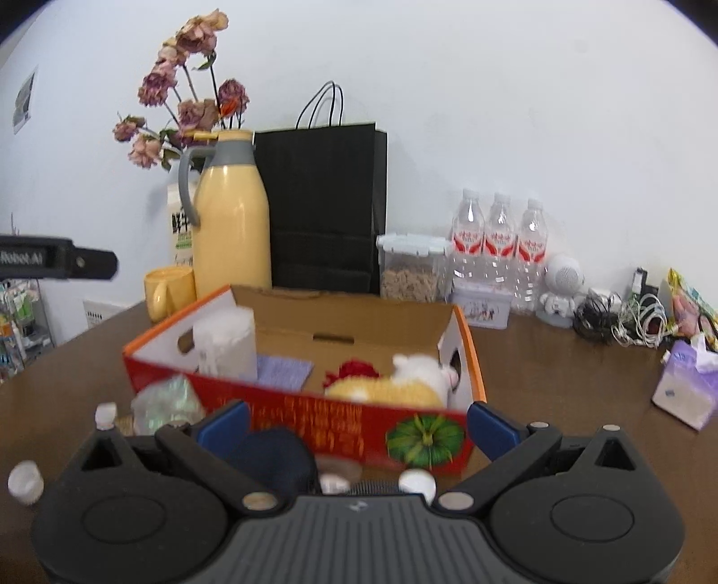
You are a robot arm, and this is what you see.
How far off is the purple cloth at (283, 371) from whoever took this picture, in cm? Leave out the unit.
37.9

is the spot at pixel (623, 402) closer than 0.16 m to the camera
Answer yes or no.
No

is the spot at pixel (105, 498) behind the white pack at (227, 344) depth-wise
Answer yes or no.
No

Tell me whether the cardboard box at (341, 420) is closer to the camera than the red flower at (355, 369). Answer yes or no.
Yes

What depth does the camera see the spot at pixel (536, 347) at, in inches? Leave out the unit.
18.9

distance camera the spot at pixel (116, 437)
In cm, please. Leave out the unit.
6.9

